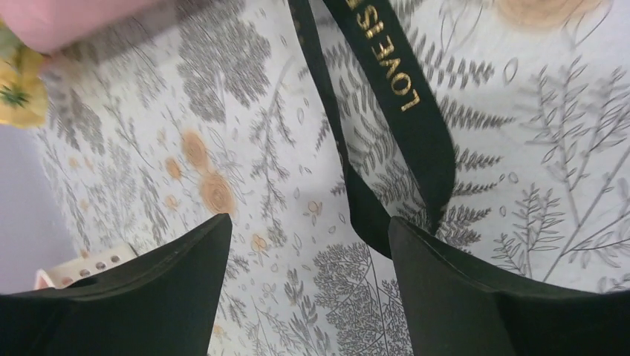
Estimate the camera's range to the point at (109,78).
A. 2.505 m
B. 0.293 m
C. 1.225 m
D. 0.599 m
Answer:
B
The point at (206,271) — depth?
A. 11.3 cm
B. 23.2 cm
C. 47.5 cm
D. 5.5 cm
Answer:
A
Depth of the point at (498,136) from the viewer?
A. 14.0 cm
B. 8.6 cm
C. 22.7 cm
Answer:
A
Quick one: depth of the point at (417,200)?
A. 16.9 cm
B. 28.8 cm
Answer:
A
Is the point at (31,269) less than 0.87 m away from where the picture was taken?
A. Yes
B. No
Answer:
A
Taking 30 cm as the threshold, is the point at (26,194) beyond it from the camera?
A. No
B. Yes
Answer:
B
